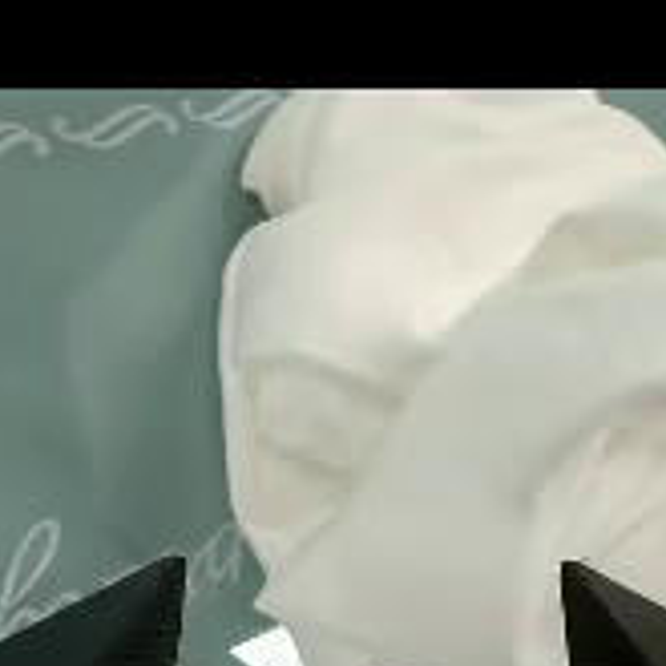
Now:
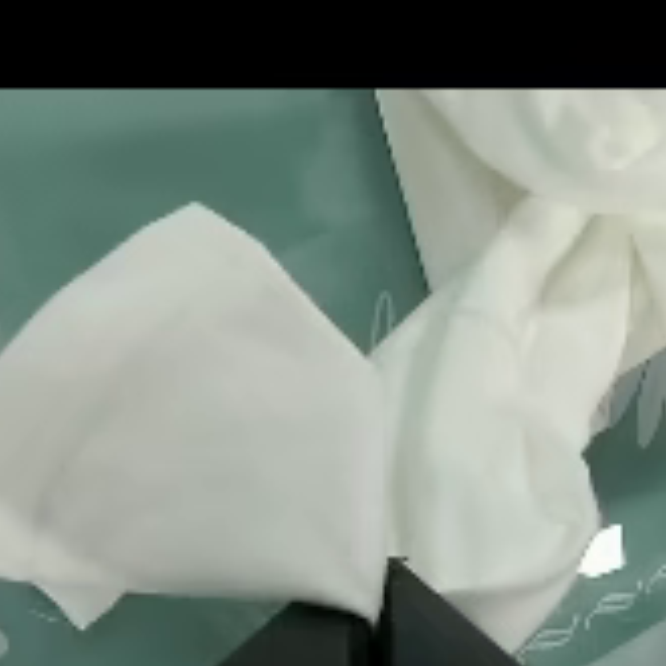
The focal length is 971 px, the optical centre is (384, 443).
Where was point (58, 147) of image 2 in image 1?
out of view
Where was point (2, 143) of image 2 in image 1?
out of view
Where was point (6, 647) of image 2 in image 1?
out of view
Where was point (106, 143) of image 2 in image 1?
out of view
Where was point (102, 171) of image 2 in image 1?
out of view
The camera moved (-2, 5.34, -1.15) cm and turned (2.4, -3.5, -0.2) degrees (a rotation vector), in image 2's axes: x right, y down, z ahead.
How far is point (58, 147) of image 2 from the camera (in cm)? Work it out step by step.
Match in image 1: out of view, so can't triangulate
Depth ≈ 23.7 cm
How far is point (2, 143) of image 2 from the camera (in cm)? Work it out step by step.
Match in image 1: out of view, so can't triangulate
Depth ≈ 23.0 cm
